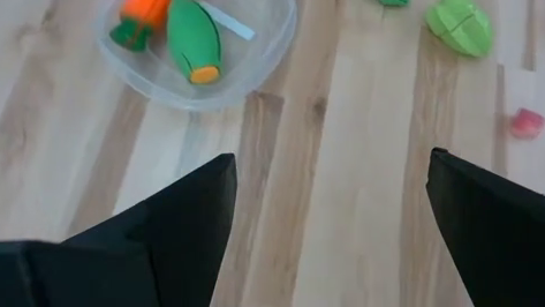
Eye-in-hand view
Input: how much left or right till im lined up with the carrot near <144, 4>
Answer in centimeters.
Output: left: 15.5
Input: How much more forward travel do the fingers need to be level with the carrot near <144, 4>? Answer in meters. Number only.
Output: 0.270
